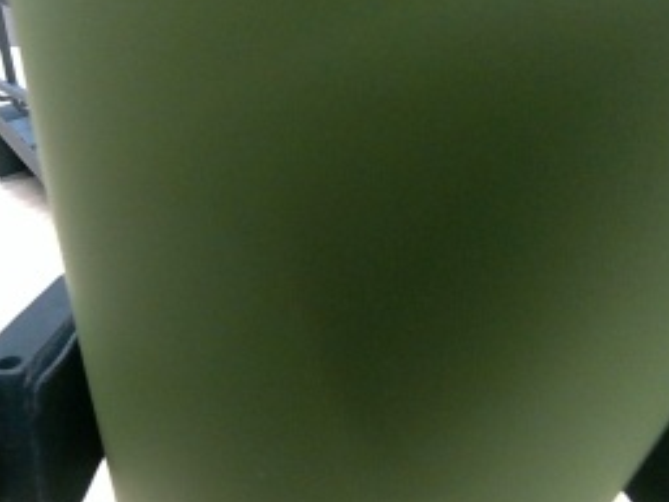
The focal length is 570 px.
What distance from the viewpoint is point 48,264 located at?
0.23 meters

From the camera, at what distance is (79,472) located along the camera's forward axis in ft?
0.24

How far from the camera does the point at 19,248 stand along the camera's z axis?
0.773ft

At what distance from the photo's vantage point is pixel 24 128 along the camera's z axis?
0.835 ft

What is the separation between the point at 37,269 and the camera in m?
0.23

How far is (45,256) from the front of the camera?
0.23m

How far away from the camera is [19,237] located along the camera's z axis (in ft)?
0.79

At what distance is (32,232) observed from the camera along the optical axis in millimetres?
247

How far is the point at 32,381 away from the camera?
6.4 centimetres
